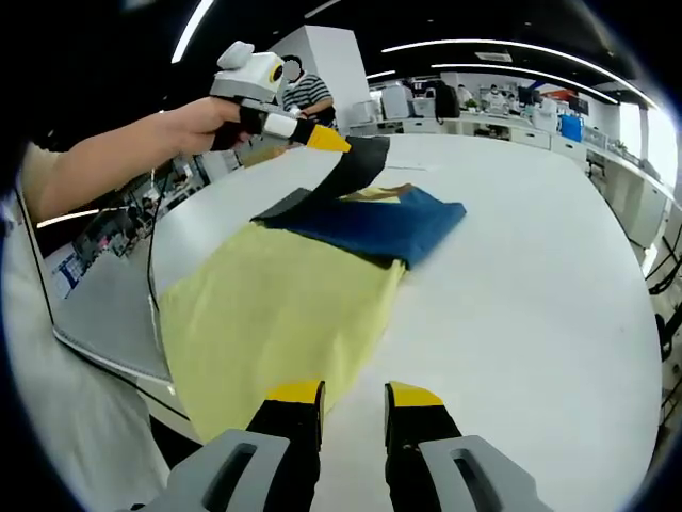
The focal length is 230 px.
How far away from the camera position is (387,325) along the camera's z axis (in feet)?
0.566

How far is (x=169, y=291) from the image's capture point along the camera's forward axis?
11.91 inches

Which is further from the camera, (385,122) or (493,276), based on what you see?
(385,122)

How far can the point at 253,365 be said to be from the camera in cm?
16.7

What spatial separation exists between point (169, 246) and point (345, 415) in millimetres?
668

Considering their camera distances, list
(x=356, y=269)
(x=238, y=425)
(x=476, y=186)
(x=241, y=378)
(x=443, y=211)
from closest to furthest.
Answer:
(x=238, y=425)
(x=241, y=378)
(x=356, y=269)
(x=443, y=211)
(x=476, y=186)

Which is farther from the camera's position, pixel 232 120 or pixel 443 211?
pixel 443 211

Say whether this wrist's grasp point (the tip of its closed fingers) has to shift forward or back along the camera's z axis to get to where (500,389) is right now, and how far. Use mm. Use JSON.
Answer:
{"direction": "back", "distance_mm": 19}

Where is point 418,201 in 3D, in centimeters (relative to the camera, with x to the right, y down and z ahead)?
(10.3, -10.8, 31.0)

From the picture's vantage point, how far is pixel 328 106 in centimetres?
136.5

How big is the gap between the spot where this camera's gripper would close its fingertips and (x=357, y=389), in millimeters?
25

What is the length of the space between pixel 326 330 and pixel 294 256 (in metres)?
0.128

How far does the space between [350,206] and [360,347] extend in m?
0.241

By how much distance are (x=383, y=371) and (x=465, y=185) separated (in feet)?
1.155

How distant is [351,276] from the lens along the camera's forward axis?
223mm

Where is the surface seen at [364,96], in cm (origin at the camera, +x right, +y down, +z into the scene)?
(24.1, -263.2, 257.9)

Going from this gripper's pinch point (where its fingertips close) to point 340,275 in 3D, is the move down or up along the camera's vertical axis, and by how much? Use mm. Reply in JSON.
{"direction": "up", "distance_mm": 54}

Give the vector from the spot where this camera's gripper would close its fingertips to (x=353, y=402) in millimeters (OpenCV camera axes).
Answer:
(-8, 28, 3)

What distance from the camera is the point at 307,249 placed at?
0.281 m

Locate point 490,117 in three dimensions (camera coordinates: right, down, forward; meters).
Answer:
(1.607, -1.773, 1.716)

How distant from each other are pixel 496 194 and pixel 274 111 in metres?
0.339

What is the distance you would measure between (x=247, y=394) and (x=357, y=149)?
253 mm

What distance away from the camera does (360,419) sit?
0.121 meters

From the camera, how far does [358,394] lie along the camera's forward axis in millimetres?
135

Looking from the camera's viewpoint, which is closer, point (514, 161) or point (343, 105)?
point (514, 161)

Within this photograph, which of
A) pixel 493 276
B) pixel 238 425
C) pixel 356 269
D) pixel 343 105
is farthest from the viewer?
pixel 343 105

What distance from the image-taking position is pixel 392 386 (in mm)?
95
